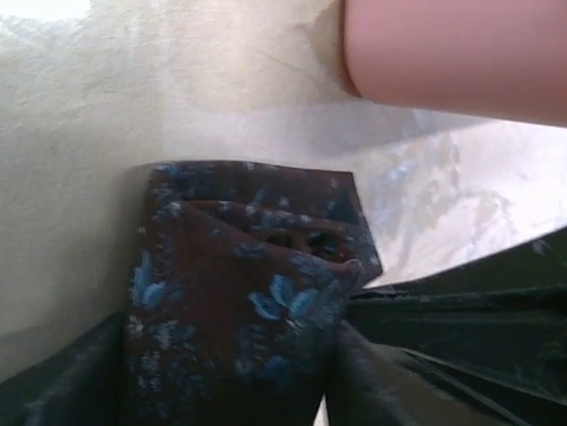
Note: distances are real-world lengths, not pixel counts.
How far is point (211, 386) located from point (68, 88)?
75 millimetres

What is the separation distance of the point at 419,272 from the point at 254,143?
0.16 metres

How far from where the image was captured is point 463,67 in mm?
170

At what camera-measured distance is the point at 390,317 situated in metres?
0.15

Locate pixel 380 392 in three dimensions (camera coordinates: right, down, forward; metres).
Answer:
(0.016, 0.030, 0.091)

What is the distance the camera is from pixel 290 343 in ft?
0.36

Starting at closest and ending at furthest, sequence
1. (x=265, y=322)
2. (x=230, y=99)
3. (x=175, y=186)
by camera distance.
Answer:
(x=265, y=322) → (x=175, y=186) → (x=230, y=99)

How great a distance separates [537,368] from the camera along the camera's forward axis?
117 mm

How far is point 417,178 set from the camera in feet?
0.90

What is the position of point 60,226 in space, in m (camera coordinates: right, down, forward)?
(-0.054, 0.003, 0.128)

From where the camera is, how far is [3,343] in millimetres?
121

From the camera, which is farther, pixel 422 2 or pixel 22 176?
pixel 422 2

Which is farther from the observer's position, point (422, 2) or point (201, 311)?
point (422, 2)

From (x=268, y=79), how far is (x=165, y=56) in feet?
0.14

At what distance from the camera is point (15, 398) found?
8.3 cm

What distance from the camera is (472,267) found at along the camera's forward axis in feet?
0.46

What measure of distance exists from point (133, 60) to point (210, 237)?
0.06 meters

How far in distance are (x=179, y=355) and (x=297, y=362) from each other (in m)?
0.03

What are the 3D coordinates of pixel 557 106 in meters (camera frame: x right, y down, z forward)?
(0.077, -0.030, 0.156)

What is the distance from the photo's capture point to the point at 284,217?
127 millimetres

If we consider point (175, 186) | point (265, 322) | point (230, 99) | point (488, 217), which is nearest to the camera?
point (265, 322)

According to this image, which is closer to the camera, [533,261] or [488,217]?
[533,261]

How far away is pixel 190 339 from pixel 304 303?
0.081 ft
